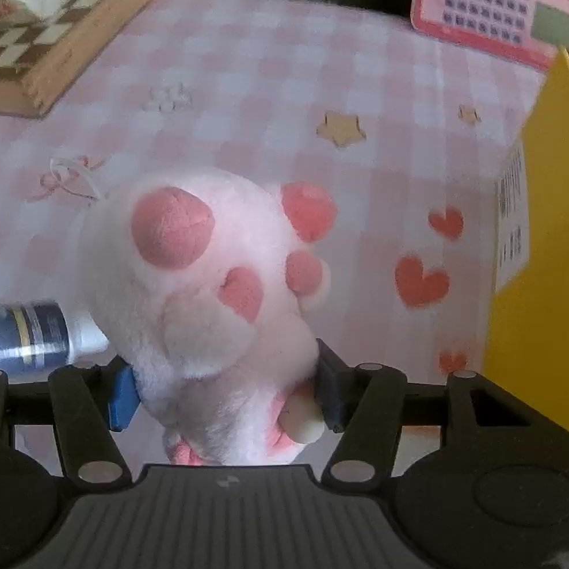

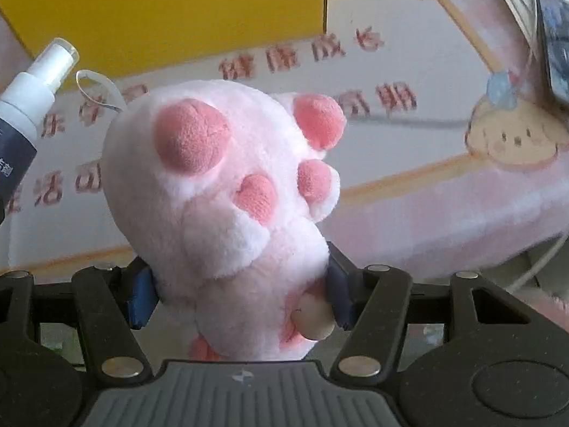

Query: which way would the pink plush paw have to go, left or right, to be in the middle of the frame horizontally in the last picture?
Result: right
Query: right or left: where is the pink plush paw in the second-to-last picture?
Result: left
